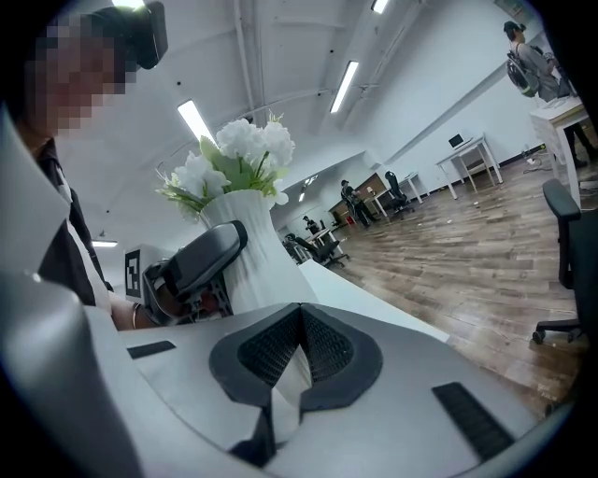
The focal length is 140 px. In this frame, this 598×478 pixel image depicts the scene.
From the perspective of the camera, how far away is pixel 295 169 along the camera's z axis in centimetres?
355.7

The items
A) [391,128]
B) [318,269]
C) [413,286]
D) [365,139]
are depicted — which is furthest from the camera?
[365,139]

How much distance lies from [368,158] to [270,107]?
3225mm

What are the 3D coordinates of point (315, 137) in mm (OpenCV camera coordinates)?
(427, -2766, 3570)

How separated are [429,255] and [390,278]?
1.724 feet

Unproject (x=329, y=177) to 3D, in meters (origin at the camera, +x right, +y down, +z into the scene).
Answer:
(1.019, -1.994, 4.727)

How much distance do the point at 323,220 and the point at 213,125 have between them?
13.230ft

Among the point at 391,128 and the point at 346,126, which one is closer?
the point at 391,128

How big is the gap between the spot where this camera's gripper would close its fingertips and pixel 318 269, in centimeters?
53.4

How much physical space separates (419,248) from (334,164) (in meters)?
3.132

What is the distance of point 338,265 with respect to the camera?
2.802 m

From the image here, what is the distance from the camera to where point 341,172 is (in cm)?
472.1

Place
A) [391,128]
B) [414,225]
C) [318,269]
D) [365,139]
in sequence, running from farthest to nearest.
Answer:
1. [365,139]
2. [391,128]
3. [414,225]
4. [318,269]

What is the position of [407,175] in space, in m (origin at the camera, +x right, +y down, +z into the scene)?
(2.918, -1.615, 3.134)

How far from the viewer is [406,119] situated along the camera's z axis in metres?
2.205

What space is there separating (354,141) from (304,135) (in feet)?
5.168

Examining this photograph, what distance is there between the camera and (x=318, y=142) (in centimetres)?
359.4

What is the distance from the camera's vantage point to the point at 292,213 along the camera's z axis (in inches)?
188.45

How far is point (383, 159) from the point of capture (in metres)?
3.483

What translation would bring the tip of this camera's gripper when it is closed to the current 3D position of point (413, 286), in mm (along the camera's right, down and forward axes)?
(1065, 432, 967)

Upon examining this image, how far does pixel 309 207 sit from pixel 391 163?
2.911 meters

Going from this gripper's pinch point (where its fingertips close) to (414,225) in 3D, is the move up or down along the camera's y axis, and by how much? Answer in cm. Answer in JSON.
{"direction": "up", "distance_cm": 21.3}

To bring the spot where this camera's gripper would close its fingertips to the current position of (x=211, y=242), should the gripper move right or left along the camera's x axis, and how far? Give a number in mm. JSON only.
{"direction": "left", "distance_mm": 60}

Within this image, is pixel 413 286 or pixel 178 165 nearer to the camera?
pixel 413 286

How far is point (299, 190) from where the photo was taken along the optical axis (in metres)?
4.787

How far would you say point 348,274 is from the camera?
2203 mm
